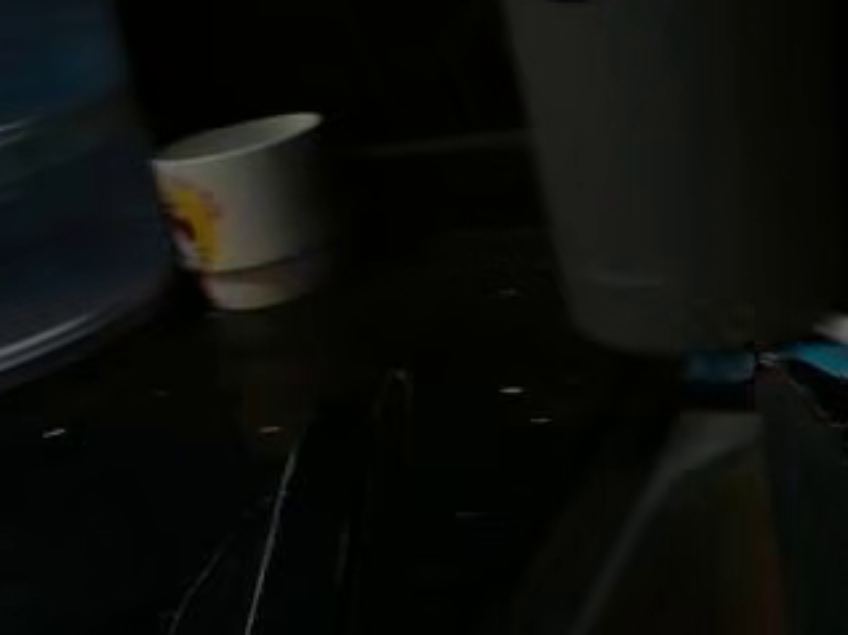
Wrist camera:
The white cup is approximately 7.9 centimetres in width.
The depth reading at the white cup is 52.5 centimetres.
